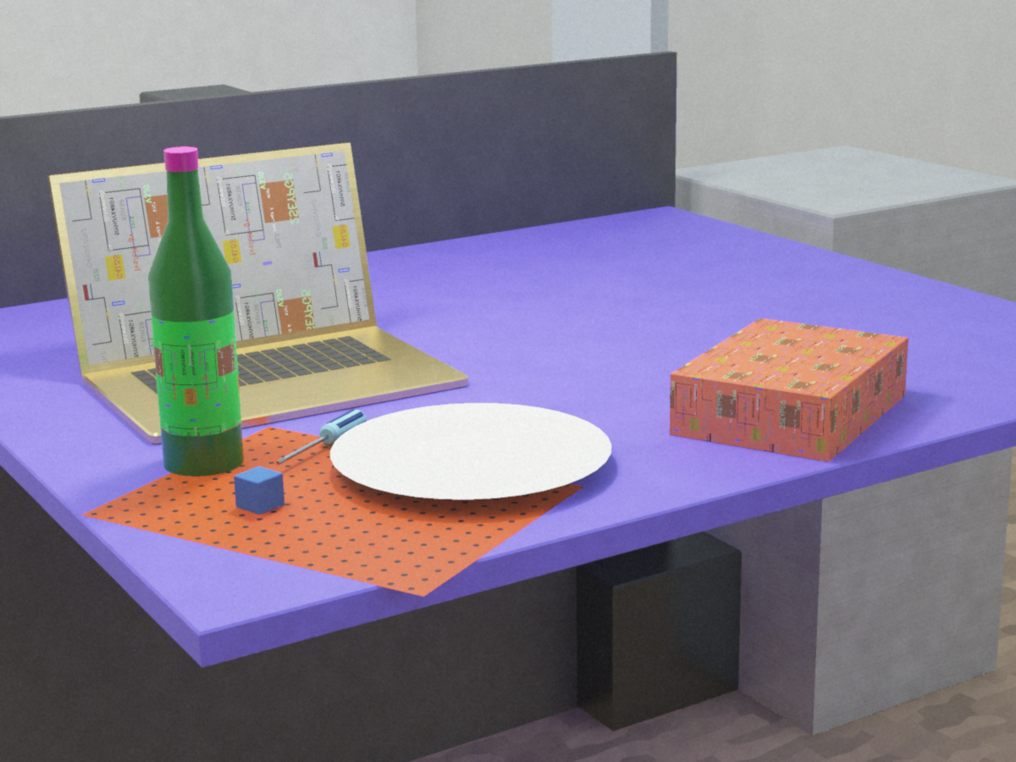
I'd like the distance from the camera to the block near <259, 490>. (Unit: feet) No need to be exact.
5
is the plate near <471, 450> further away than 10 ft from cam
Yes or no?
No.
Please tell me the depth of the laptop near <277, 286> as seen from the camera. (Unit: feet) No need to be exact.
7
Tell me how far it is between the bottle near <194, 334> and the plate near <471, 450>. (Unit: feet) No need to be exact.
1
